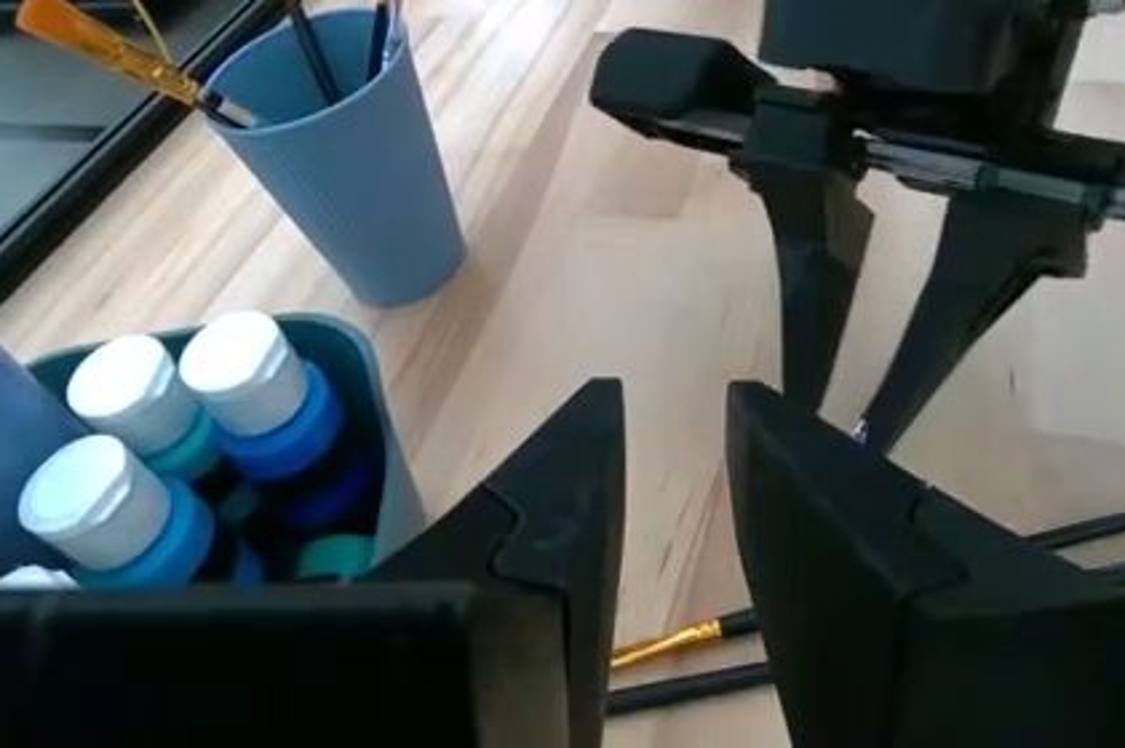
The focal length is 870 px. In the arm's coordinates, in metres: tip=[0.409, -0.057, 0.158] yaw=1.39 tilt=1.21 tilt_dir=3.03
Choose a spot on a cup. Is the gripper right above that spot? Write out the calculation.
Cup: at (340, 158)
Where the gripper would land: below the image
Gap right in the image ≈ -0.119 m
Gap up in the image ≈ 0.192 m
Image right, in the arm's axes = (cos(yaw), sin(yaw)) = (cos(1.39), sin(1.39)) = (0.180, 0.984)
Image up, in the arm's axes = (-sin(yaw), cos(yaw)) = (-0.984, 0.180)
Move = gap right * image right + gap up * image up = -0.119 * (0.180, 0.984) + 0.192 * (-0.984, 0.180) = (-0.210, -0.083) m
New position = tip + move = (0.409, -0.057) + (-0.210, -0.083) = (0.199, -0.140) m
Distance to move = sqrt((-0.210)^2 + (-0.083)^2) = 0.226 m
Lined up (within 0.02 m)? 0.226 >= 0.02, so no
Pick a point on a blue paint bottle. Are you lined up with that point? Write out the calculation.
Blue paint bottle: at (305, 455)
Where the gripper would land: below the image
Gap right in the image ≈ -0.108 m
Gap up in the image ≈ 0.075 m
Image right, in the arm's axes = (cos(yaw), sin(yaw)) = (cos(1.39), sin(1.39)) = (0.180, 0.984)
Image up, in the arm's axes = (-sin(yaw), cos(yaw)) = (-0.984, 0.180)
Move = gap right * image right + gap up * image up = -0.108 * (0.180, 0.984) + 0.075 * (-0.984, 0.180) = (-0.093, -0.093) m
New position = tip + move = (0.409, -0.057) + (-0.093, -0.093) = (0.316, -0.150) m
Distance to move = sqrt((-0.093)^2 + (-0.093)^2) = 0.132 m
Lined up (within 0.02 m)? 0.132 >= 0.02, so no
